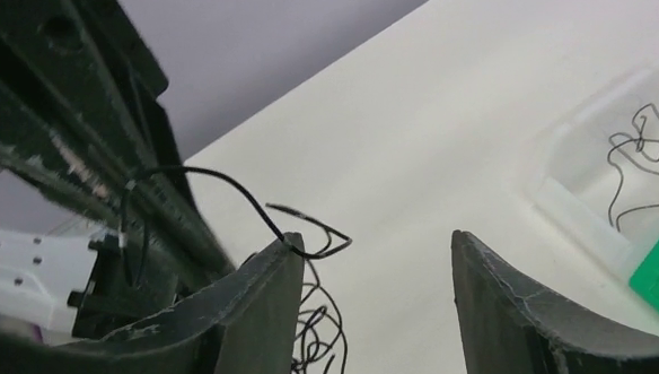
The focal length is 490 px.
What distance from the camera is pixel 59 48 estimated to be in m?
0.129

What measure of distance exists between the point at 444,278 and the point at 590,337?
0.388 metres

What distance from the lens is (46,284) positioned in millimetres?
379

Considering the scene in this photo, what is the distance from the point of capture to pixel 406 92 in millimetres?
614

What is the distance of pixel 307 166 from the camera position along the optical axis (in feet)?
1.977

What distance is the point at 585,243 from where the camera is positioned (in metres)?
0.383

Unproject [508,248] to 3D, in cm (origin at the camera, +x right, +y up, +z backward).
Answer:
(16.5, -5.6, -43.4)

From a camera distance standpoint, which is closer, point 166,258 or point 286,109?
point 166,258

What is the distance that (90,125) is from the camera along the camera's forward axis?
133 millimetres

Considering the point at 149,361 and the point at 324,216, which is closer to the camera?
the point at 149,361

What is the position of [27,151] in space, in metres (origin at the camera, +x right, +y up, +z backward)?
(-0.075, 0.009, -0.129)

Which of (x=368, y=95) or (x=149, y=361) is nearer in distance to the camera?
(x=149, y=361)

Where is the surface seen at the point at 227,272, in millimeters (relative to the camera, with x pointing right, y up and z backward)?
(-31, -26, -154)

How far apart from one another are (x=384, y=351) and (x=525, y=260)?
5.88 inches

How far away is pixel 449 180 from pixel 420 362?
0.628ft

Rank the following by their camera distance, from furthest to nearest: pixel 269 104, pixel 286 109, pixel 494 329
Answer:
pixel 269 104 > pixel 286 109 > pixel 494 329

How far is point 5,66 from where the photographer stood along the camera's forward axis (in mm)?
126

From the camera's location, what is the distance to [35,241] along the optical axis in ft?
1.299

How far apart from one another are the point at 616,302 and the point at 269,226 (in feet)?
1.183

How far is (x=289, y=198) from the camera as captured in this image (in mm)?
584

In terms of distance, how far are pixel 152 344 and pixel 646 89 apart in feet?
1.513

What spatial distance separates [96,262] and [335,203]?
0.801ft

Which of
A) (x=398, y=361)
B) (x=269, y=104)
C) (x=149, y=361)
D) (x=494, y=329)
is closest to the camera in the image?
(x=149, y=361)
